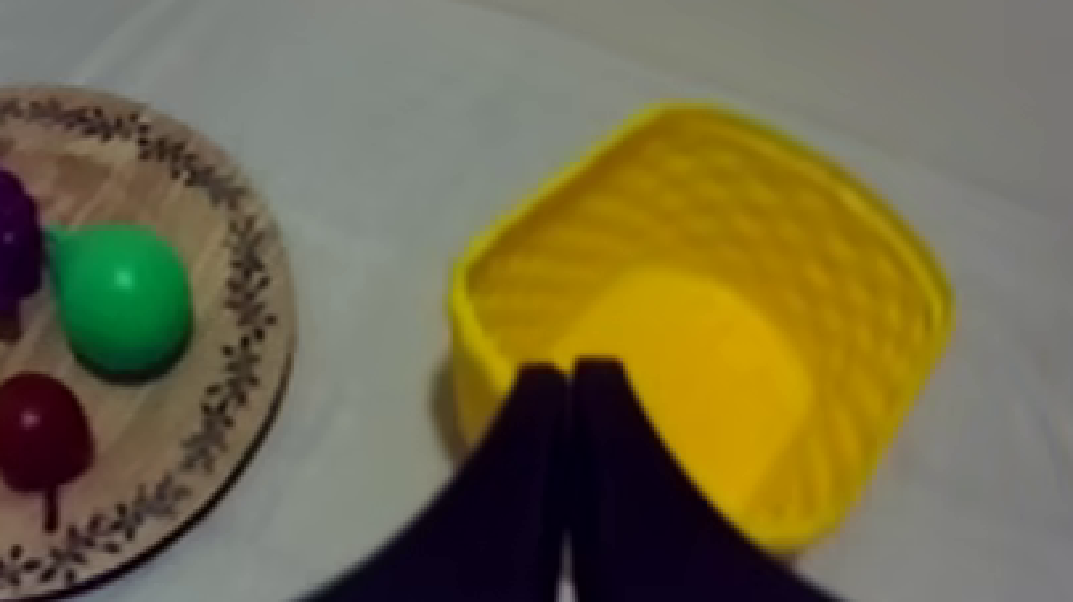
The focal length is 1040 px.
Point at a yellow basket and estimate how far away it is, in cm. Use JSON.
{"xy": [700, 229], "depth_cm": 53.6}
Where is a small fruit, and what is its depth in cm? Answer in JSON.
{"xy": [33, 420], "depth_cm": 35.3}
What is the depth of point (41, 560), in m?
0.342
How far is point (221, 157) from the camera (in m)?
0.513
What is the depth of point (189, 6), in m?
0.609
